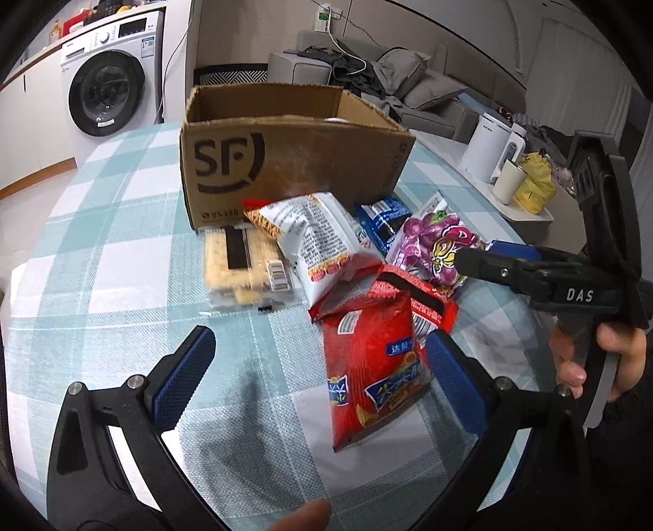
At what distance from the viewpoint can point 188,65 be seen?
93.5 cm

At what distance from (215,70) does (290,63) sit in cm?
78.4

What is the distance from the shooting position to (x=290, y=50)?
124.3cm

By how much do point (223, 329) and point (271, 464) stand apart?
0.309ft

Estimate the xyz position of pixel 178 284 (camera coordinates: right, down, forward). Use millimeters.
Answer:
(-109, 22, 173)

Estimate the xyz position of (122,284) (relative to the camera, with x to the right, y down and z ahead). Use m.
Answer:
(-0.161, 0.023, 0.158)

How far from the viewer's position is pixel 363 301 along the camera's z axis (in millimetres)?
133

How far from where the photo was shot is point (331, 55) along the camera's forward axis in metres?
1.002

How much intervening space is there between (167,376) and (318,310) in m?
0.111

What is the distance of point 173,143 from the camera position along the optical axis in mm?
328

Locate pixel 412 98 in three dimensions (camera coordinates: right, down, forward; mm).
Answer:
(622, -1057, 1359)

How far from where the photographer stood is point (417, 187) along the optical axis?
1.145 ft

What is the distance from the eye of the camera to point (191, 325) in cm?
15.3

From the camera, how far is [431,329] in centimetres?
15.5

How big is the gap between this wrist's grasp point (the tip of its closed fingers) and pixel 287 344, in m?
0.043

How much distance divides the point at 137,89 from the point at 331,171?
4.221 ft

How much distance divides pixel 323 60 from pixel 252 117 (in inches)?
41.27

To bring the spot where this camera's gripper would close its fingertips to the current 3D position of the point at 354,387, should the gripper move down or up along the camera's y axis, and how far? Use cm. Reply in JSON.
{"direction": "down", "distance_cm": 3.0}

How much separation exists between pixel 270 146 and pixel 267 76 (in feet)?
5.719

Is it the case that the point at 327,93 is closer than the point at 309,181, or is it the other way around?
the point at 309,181

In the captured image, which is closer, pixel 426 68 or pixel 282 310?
pixel 282 310

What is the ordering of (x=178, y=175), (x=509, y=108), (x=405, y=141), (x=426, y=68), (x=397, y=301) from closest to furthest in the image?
(x=397, y=301)
(x=405, y=141)
(x=178, y=175)
(x=426, y=68)
(x=509, y=108)

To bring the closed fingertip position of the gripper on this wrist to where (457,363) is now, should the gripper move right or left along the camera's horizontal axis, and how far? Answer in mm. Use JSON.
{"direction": "right", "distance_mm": 51}

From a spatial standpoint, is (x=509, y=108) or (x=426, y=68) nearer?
(x=426, y=68)

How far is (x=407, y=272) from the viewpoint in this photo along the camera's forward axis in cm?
19.0

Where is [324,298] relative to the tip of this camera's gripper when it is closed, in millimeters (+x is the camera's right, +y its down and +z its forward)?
(3, -7, 35)

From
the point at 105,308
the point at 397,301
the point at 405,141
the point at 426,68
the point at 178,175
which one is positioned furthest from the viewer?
the point at 426,68
